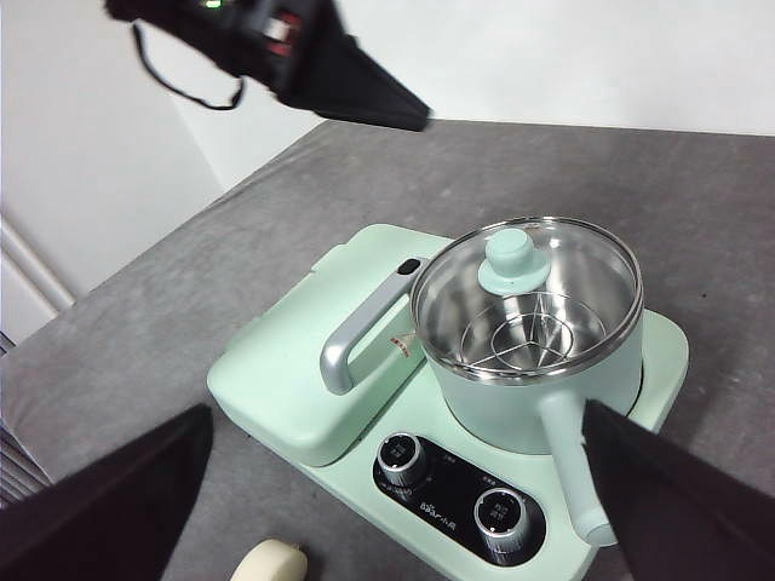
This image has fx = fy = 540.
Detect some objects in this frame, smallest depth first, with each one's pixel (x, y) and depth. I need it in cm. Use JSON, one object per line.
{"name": "light green cooking pot", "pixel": [521, 322], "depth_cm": 40.0}
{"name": "mint green electric cooker", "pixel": [437, 387], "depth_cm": 44.7}

